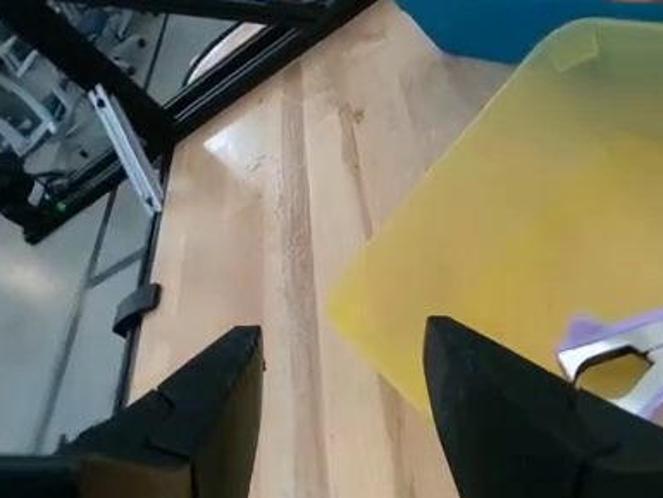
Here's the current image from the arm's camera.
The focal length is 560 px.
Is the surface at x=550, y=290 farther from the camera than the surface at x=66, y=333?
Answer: no
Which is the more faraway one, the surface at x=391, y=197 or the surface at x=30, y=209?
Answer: the surface at x=30, y=209
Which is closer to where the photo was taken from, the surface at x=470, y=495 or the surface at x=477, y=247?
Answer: the surface at x=470, y=495
